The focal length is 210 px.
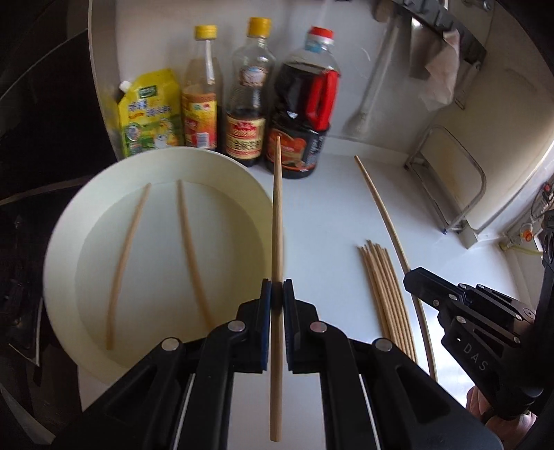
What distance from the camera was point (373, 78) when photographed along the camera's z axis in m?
0.296

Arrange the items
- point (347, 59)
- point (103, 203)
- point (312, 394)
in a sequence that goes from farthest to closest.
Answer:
point (347, 59) > point (103, 203) > point (312, 394)

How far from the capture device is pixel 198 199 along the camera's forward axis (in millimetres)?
277

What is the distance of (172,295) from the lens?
0.663ft

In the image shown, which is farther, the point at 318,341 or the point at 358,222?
the point at 358,222

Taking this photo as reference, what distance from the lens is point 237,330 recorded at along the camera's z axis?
75 millimetres

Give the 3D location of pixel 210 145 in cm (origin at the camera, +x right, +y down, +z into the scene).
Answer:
(-11.0, -14.5, 32.3)

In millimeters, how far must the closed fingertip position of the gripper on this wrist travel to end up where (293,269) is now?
143

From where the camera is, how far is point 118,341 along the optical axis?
0.513 ft

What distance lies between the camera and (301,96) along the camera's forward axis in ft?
0.836

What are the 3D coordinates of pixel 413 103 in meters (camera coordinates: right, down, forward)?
(0.303, -0.284, 0.333)

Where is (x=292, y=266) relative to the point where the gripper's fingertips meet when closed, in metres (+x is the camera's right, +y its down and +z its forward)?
(0.021, 0.009, 0.142)

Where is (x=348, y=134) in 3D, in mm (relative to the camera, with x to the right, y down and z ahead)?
(156, -214, 410)

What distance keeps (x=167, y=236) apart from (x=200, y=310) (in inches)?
4.06

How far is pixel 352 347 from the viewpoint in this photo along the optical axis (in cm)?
6.9

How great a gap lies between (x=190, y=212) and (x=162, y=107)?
21.3 centimetres

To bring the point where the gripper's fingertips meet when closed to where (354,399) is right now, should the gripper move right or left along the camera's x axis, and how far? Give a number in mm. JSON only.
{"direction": "right", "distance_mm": 22}

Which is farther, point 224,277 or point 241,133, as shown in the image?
point 241,133

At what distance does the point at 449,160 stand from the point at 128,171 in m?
0.603

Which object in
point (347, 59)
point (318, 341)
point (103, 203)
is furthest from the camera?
point (347, 59)

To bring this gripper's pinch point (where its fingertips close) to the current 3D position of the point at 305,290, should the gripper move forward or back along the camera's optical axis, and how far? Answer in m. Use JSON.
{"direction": "forward", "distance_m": 0.126}

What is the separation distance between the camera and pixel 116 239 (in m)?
0.222

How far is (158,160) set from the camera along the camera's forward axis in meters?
0.255

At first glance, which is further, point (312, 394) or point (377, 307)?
point (377, 307)

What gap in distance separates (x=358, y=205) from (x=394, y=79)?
0.280 metres

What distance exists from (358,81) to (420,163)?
0.307 m

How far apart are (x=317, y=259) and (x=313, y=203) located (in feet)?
0.340
